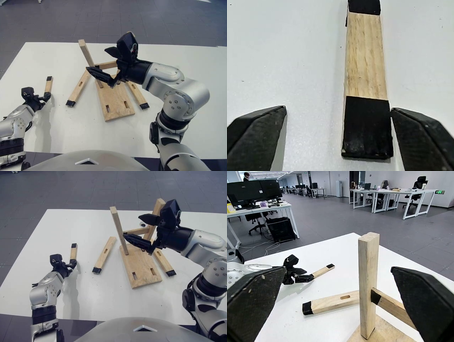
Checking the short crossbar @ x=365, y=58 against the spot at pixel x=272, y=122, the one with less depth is the spot at pixel x=272, y=122.
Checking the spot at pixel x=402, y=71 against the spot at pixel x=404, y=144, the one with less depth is the spot at pixel x=404, y=144.
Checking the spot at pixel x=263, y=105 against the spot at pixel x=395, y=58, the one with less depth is the spot at pixel x=263, y=105.
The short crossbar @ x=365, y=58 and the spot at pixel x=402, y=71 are 32 mm apart.
